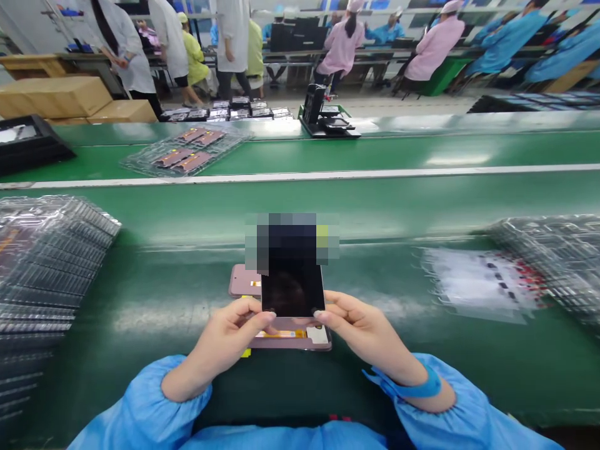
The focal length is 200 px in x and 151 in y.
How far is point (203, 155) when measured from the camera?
64.5 centimetres

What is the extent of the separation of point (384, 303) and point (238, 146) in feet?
2.58

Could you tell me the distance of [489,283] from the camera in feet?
1.50

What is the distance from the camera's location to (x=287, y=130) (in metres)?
0.86

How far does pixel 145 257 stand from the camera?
13.58 inches

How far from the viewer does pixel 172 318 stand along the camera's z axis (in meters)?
0.29

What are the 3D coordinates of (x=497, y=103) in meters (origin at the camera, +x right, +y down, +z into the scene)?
(1.735, -1.469, 2.240)

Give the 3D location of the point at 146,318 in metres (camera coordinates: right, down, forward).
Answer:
(-0.258, 0.211, 0.281)

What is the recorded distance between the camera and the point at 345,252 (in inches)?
17.81

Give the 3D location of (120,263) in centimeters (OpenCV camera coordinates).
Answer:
(-36.2, 10.4, 32.8)

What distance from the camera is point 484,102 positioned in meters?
2.25

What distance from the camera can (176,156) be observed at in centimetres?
62.3

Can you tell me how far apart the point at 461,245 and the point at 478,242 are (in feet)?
0.16

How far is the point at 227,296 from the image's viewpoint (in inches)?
13.18

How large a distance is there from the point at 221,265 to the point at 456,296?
0.44 m

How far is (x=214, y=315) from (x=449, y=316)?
391 millimetres

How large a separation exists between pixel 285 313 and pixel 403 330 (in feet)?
0.77
